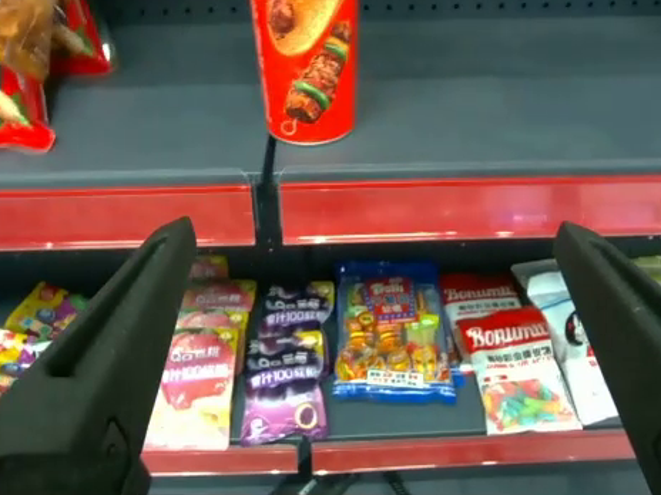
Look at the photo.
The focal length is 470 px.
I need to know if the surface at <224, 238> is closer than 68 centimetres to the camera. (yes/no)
Yes

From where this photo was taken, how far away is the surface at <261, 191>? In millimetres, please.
304

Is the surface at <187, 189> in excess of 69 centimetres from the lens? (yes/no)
No

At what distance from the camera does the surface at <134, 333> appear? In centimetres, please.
8.8

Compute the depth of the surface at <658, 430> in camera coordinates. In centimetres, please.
8.2

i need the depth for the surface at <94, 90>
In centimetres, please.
40.8

